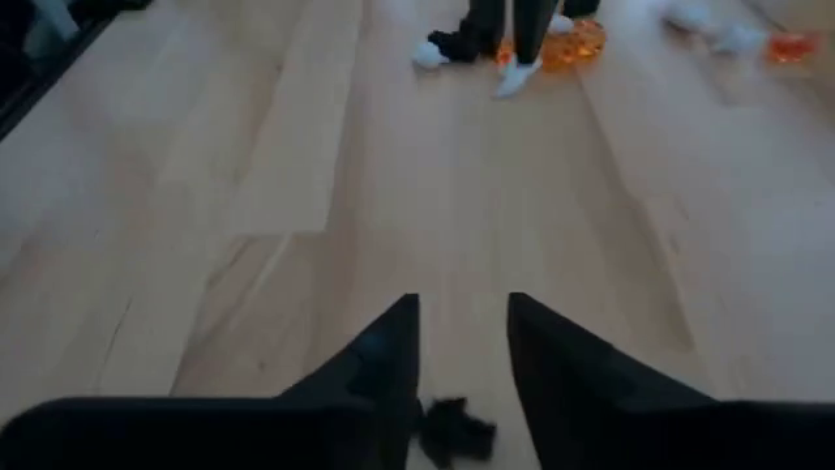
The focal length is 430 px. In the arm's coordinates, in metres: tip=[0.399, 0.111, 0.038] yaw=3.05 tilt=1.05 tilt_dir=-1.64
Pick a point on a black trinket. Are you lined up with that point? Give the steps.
Black trinket: pixel (454, 428)
Where the gripper would land if lowered vertically: (458, 375)
Error right in the image ≈ -0.002 m
Error up in the image ≈ -0.017 m
Image right, in the arm's axes = (cos(yaw), sin(yaw)) = (cos(3.05), sin(3.05)) = (-0.996, 0.091)
Image up, in the arm's axes = (-sin(yaw), cos(yaw)) = (-0.091, -0.996)
Move = error right · image right + error up · image up = -0.002 · (-0.996, 0.091) + (-0.017) · (-0.091, -0.996) = (0.004, 0.017) m
Goal = tip + move = (0.399, 0.111) + (0.004, 0.017) = (0.403, 0.128) m
Length of the move = √(0.004² + 0.017²) = 0.017 m
Lined up (within 0.02 m)? 0.017 < 0.02, so yes
